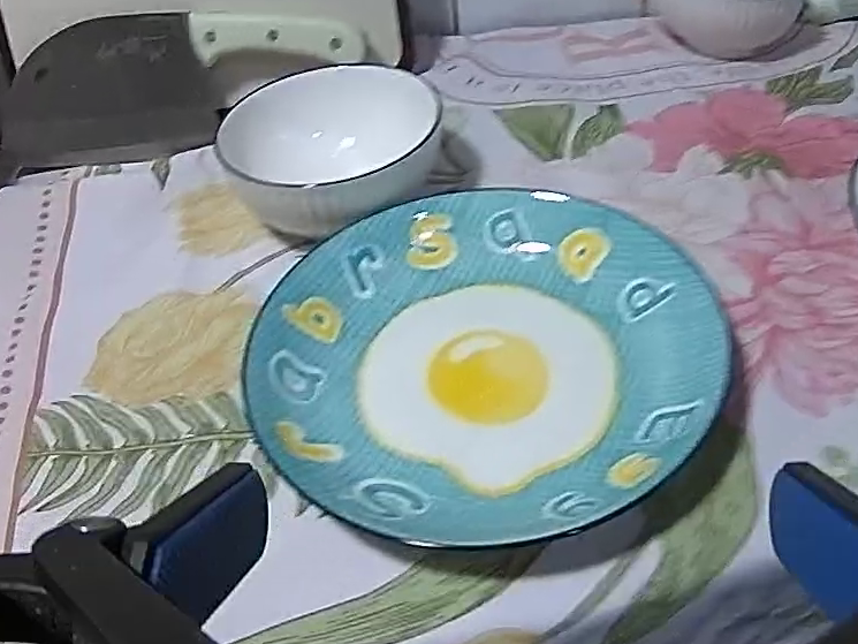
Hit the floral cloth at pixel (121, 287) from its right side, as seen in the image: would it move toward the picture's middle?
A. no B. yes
A.
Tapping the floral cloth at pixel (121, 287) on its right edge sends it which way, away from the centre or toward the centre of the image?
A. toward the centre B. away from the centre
B.
